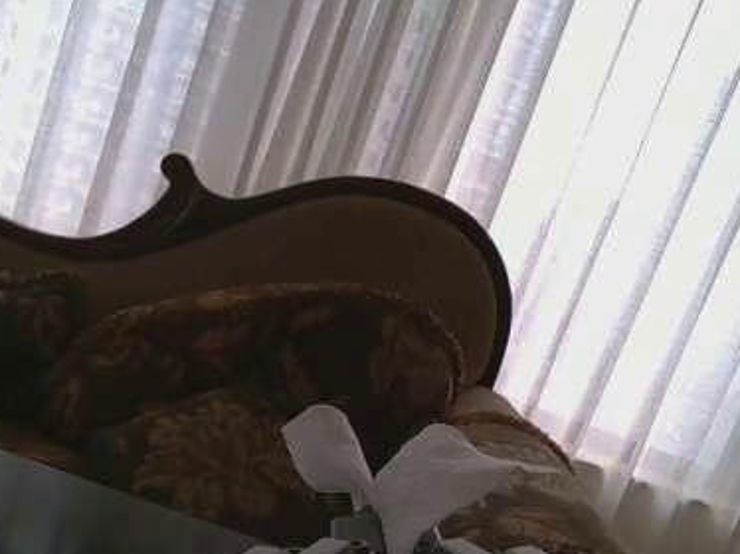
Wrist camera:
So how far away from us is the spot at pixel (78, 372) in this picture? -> 1.37 m
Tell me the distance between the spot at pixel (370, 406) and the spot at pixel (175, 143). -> 1.16 m
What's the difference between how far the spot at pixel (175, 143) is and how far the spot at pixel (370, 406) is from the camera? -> 0.82 m
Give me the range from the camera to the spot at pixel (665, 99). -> 2.27 m
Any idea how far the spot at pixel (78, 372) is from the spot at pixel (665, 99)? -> 1.77 m
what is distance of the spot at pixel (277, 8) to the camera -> 2.18 m
